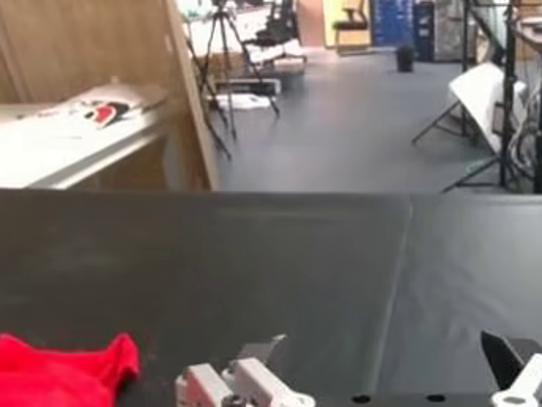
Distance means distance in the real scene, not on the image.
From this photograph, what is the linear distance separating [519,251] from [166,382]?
317 millimetres

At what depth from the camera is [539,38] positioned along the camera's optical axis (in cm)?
193.7

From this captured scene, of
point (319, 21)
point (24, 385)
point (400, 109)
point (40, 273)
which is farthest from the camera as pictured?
point (319, 21)

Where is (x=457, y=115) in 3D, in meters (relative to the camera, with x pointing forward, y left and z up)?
(3.673, -1.373, 0.647)

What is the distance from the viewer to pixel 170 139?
4.350 ft

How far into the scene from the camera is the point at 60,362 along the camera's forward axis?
1.264ft

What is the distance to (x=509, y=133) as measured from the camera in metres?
2.100

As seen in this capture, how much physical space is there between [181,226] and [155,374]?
0.804 ft

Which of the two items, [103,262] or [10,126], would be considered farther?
[10,126]

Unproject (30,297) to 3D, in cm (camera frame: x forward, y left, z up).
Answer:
(51.2, 21.5, -8.6)

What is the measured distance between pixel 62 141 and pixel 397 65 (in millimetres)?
5246

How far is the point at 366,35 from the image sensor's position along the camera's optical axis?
6.637m

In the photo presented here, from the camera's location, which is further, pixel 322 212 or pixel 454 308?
pixel 322 212

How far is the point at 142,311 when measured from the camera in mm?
459

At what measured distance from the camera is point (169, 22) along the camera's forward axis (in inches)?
42.68

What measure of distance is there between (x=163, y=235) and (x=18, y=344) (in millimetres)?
209

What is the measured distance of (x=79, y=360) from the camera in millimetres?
392

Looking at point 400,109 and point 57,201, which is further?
point 400,109

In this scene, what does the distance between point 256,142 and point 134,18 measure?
2.357 metres

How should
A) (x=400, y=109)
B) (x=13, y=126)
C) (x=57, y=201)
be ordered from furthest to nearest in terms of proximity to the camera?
1. (x=400, y=109)
2. (x=13, y=126)
3. (x=57, y=201)

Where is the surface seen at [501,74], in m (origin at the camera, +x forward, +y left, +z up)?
(3.455, -1.616, 0.907)

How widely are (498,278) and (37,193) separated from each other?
0.626 metres

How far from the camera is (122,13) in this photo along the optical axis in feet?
4.922
